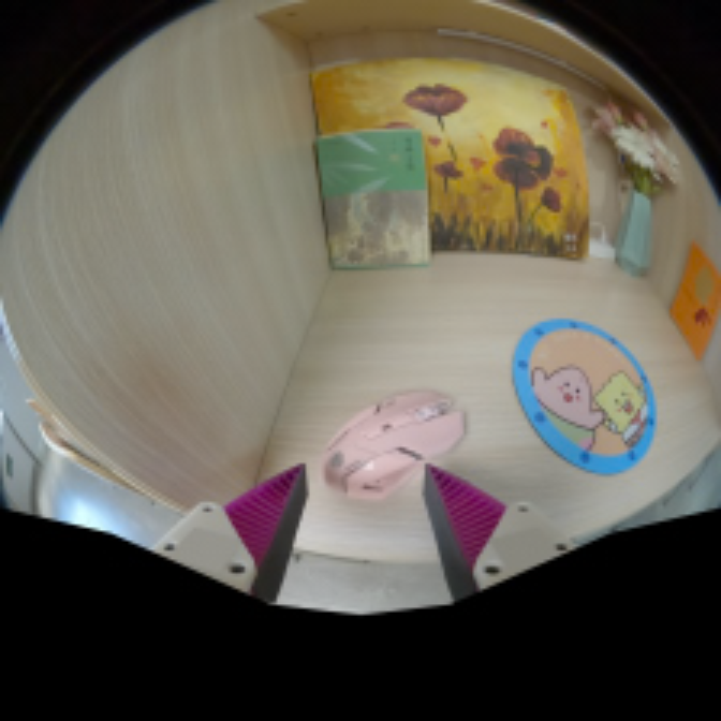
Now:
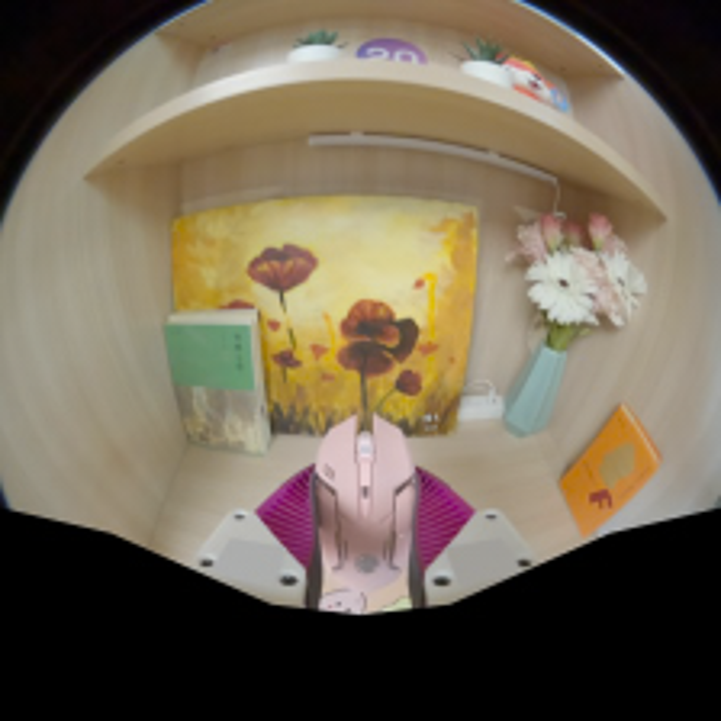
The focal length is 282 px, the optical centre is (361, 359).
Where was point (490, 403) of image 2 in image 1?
[604, 246]
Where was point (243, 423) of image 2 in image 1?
[409, 227]
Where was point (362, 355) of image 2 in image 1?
[513, 170]
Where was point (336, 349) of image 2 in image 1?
[492, 162]
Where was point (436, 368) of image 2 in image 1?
[569, 190]
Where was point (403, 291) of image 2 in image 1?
[535, 127]
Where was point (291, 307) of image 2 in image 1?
[449, 127]
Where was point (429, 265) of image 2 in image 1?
[548, 113]
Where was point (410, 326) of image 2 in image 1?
[545, 153]
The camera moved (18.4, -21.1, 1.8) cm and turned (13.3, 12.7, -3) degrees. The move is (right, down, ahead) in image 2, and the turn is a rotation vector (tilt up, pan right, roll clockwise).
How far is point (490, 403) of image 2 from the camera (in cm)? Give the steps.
Match in image 1: (604, 246)
Lens distortion: too large to triangulate
Depth ≈ 54.3 cm
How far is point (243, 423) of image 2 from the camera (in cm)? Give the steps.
Match in image 1: (409, 227)
Lens distortion: too large to triangulate
Depth ≈ 43.2 cm
